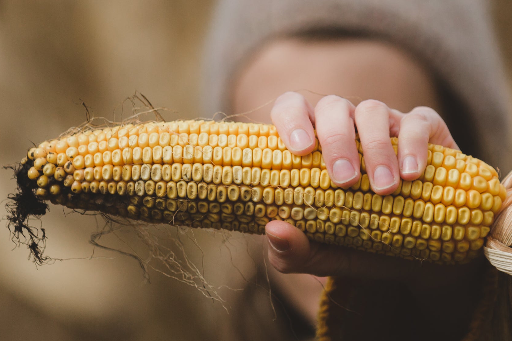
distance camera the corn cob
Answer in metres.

about 0.313m

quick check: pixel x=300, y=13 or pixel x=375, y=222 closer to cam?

pixel x=375, y=222

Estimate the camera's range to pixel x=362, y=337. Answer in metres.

about 0.359m

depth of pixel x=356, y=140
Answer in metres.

about 0.323m

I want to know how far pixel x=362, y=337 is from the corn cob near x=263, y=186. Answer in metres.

about 0.084m

